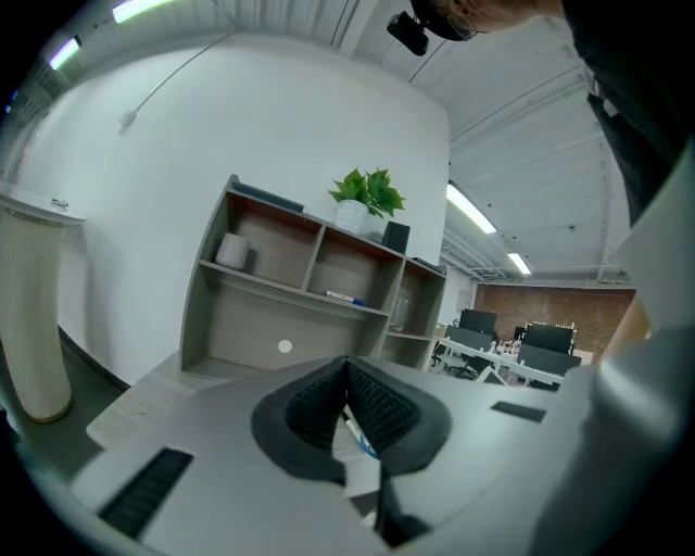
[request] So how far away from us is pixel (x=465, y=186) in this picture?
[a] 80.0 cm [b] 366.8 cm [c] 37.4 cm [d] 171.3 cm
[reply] [d]
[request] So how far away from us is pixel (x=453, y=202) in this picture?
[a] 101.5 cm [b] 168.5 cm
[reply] [b]
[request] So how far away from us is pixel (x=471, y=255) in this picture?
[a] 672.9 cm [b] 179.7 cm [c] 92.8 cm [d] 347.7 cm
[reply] [d]
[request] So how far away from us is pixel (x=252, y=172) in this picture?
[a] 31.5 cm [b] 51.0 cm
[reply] [b]
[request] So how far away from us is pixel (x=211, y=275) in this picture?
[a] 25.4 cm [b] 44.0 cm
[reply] [b]
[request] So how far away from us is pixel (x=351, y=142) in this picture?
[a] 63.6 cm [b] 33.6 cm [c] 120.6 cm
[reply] [a]
